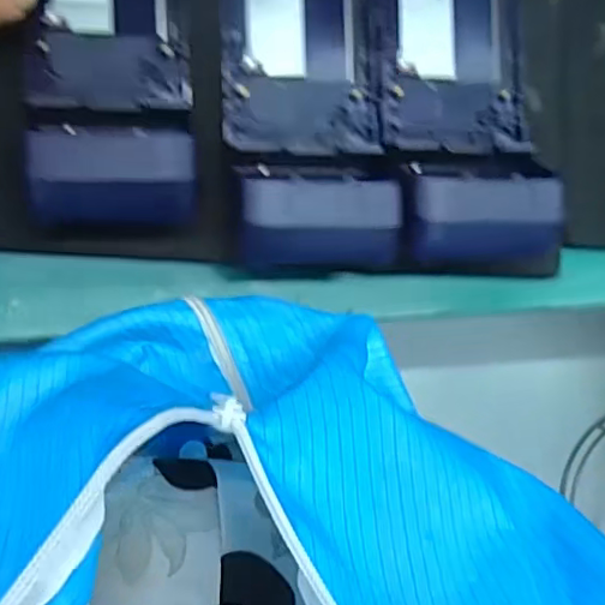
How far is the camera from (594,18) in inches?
17.01

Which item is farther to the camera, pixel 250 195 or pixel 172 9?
pixel 172 9

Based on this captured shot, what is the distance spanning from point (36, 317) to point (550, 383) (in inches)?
48.17

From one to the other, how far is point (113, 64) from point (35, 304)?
5.12 inches

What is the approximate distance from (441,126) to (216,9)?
0.134 metres

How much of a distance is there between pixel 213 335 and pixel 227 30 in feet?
0.535

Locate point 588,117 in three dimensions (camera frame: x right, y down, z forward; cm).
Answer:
(15.9, -10.3, 42.5)

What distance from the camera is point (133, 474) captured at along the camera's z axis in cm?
23.8

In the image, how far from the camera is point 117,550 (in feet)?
0.702

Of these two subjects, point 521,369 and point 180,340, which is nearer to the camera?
point 180,340

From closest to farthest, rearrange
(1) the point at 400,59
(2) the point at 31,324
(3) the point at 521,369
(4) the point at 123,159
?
(4) the point at 123,159 → (2) the point at 31,324 → (1) the point at 400,59 → (3) the point at 521,369

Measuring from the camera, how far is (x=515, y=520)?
29.1 centimetres

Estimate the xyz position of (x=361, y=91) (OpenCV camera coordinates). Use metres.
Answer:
(0.029, -0.112, 0.388)

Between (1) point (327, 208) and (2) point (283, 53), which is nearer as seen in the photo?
(1) point (327, 208)

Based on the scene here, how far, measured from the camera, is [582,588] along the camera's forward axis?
260 mm

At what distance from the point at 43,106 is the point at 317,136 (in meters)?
0.140

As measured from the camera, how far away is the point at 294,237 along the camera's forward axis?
339 millimetres

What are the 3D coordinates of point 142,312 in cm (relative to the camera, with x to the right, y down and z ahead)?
(-7.8, 0.5, 32.9)

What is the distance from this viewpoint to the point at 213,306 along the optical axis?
337mm

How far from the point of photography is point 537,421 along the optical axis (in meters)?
1.420

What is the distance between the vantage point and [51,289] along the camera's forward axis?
1.194ft

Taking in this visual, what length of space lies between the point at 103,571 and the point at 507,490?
0.175m

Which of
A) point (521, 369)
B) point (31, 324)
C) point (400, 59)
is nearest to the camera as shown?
point (31, 324)
